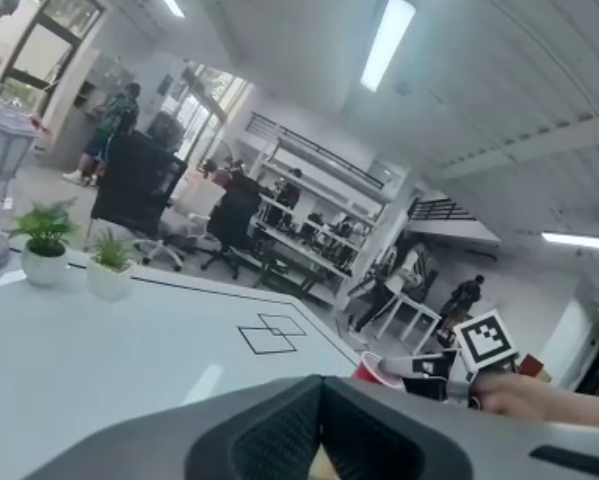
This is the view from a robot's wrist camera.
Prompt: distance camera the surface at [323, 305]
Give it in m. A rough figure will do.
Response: approx. 3.5 metres

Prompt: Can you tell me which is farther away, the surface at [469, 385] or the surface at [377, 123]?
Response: the surface at [377, 123]

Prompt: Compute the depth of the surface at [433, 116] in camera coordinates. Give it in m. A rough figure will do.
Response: approx. 2.5 metres

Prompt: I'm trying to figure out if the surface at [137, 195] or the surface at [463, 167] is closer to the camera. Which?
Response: the surface at [137, 195]

